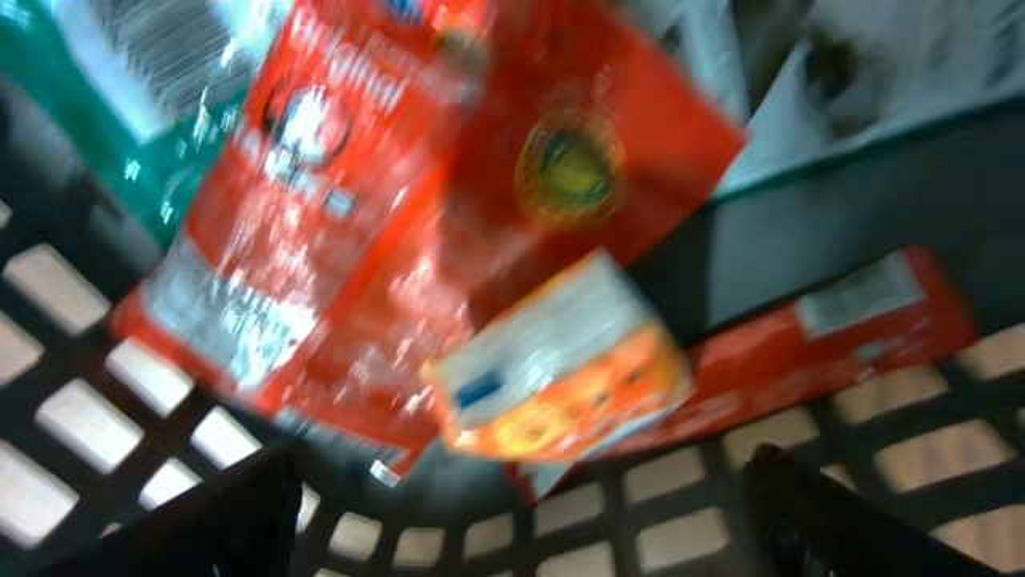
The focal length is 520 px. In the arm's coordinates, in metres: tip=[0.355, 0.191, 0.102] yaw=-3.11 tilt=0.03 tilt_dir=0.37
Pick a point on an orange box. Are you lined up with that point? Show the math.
Orange box: pixel (559, 361)
Spot straight below the gripper: (514, 408)
Offset right in the image ~ 0.009 m
Offset up in the image ~ 0.010 m
Image right, in the arm's axes = (cos(yaw), sin(yaw)) = (cos(-3.11), sin(-3.11)) = (-1.000, -0.032)
Image up, in the arm's axes = (-sin(yaw), cos(yaw)) = (0.032, -1.000)
Move = offset right * image right + offset up * image up = 0.009 * (-1.000, -0.032) + 0.010 * (0.032, -1.000) = (-0.009, -0.010) m
Target = tip + move = (0.355, 0.191) + (-0.009, -0.010) = (0.346, 0.181) m
Length of the move = sqrt((-0.009)**2 + (-0.010)**2) = 0.013 m
Lined up (within 0.02 m)? 0.013 < 0.02, so yes
